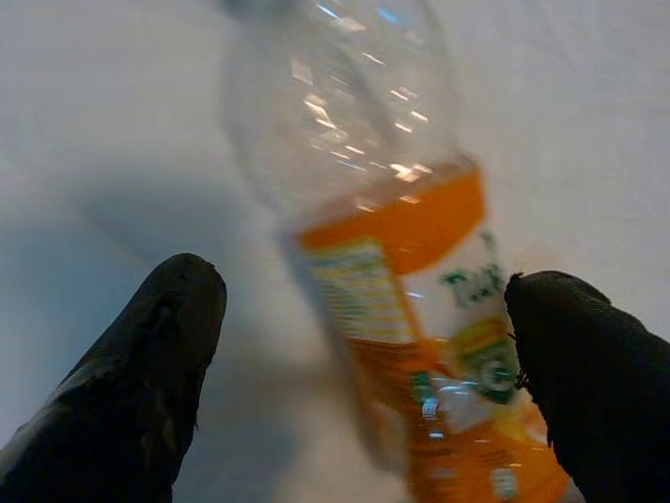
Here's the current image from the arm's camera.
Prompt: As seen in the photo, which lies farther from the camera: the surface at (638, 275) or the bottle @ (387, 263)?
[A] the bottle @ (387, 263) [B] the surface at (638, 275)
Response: B

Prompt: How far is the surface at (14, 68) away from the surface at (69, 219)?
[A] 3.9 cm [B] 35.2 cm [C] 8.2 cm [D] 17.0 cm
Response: A

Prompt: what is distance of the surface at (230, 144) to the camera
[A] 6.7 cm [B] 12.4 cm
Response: B

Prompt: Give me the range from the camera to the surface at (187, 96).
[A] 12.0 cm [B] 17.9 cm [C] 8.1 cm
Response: A

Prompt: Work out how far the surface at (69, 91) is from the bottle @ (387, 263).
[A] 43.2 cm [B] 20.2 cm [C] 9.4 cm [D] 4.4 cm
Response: C

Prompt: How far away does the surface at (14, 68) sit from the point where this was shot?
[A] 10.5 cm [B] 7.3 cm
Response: A

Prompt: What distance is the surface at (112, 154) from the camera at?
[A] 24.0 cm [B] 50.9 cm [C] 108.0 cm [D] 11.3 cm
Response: D

